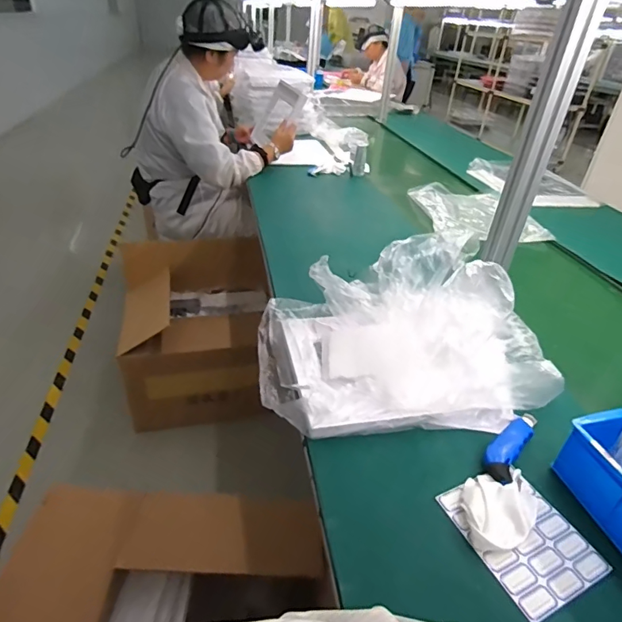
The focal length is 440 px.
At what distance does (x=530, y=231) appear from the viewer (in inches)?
48.60

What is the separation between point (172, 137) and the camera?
1537 mm

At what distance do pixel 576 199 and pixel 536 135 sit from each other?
0.925 metres

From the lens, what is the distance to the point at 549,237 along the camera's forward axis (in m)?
1.199

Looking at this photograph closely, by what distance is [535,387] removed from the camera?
628 millimetres

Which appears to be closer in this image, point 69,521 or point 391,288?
point 391,288

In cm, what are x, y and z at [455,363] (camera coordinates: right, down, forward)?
(21.3, 7.7, 64.5)

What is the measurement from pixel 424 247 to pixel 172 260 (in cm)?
113.7

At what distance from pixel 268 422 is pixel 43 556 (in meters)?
0.764

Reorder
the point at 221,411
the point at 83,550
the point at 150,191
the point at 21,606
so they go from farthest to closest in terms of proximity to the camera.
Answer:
1. the point at 150,191
2. the point at 221,411
3. the point at 83,550
4. the point at 21,606

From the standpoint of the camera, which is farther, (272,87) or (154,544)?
(272,87)

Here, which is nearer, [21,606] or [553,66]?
[553,66]

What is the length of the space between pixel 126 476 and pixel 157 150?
1146 mm

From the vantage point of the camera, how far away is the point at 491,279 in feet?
2.122

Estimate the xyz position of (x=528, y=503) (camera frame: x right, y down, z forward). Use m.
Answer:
(0.266, 0.237, 0.538)

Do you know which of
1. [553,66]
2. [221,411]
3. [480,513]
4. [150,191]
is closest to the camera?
[480,513]

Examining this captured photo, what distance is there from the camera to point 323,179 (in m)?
1.582

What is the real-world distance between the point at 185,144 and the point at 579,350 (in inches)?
53.92

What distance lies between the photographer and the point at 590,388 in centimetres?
103.4

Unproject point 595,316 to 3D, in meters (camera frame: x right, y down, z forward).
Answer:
(0.679, 0.013, 1.048)

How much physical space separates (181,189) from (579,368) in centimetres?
145.7

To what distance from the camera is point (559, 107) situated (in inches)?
26.38

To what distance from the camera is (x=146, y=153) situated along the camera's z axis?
5.270 feet
